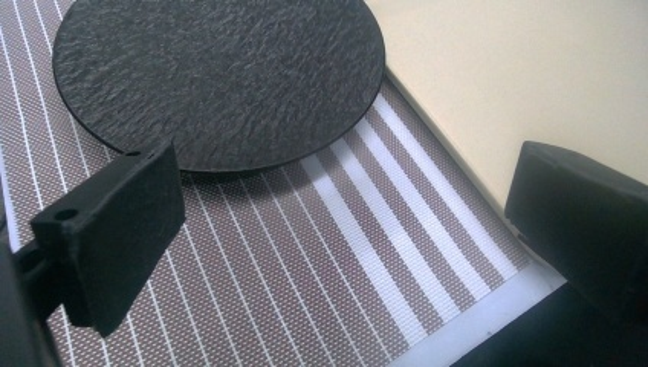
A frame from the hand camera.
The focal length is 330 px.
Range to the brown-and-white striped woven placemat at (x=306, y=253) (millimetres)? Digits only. 182
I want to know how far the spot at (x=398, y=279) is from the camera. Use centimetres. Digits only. 18.2
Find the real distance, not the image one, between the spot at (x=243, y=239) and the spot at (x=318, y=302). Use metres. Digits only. 0.052
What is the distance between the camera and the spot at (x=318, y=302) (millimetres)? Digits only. 171
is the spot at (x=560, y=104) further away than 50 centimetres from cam no
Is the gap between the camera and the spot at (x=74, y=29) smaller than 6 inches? no
